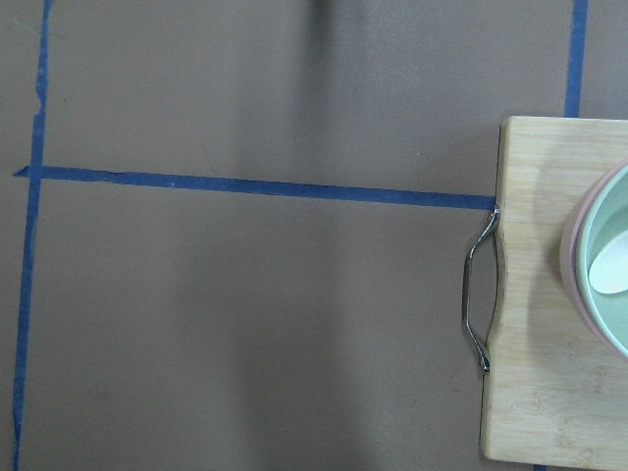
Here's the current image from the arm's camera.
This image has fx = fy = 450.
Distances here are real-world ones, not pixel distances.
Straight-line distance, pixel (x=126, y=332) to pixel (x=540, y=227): 12.5 in.
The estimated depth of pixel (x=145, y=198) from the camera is 13.9 in.
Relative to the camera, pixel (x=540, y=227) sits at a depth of 12.3 in.
